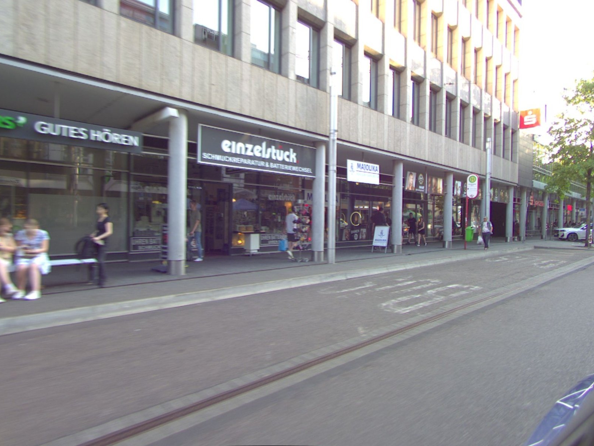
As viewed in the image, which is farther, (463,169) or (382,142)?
(463,169)

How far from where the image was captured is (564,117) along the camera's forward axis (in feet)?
84.2

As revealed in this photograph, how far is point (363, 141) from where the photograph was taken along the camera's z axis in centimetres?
1332

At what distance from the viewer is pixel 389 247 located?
58.5 ft

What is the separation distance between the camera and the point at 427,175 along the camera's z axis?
57.9 feet

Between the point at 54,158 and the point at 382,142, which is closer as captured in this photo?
the point at 54,158

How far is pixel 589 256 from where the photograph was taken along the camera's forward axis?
692 inches

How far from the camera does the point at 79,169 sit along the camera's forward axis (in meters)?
11.8

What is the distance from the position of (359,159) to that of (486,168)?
11.6 metres

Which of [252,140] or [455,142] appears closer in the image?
[252,140]

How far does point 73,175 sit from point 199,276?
6525 mm

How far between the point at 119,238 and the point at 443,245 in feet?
52.3

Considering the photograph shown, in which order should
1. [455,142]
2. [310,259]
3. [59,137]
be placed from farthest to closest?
1. [455,142]
2. [310,259]
3. [59,137]

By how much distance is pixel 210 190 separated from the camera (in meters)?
19.9

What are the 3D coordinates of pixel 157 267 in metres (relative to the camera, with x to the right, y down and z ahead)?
(-3.54, 1.08, 9.10)

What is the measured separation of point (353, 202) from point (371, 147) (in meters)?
15.4

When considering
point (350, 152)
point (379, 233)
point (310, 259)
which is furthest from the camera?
point (379, 233)

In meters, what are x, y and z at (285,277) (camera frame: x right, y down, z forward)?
(-0.27, 1.16, 8.12)

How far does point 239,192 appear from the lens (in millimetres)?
21225

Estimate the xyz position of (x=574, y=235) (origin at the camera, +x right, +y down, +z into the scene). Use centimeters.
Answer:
(2299, 100, 3231)

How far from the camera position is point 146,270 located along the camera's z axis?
29.9 feet

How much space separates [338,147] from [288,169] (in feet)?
10.1

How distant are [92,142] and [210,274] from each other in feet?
12.6
